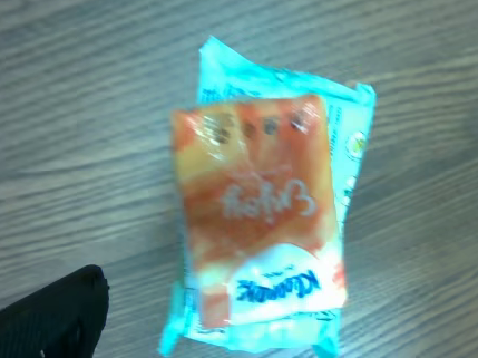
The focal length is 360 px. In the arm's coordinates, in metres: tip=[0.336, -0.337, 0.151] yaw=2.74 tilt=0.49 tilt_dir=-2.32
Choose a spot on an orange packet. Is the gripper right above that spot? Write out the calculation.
Orange packet: at (250, 146)
Where the gripper would land: (274, 259)
Offset right in the image ≈ -0.008 m
Offset up in the image ≈ 0.038 m
Image right, in the arm's axes = (cos(yaw), sin(yaw)) = (cos(2.74), sin(2.74)) = (-0.920, 0.391)
Image up, in the arm's axes = (-sin(yaw), cos(yaw)) = (-0.391, -0.920)
Move = offset right * image right + offset up * image up = -0.008 * (-0.920, 0.391) + 0.038 * (-0.391, -0.920) = (-0.007, -0.038) m
New position = tip + move = (0.336, -0.337) + (-0.007, -0.038) = (0.329, -0.375) m
Length of the move = sqrt((-0.007)^2 + (-0.038)^2) = 0.039 m
Lined up (within 0.02 m)? 0.039 >= 0.02, so no
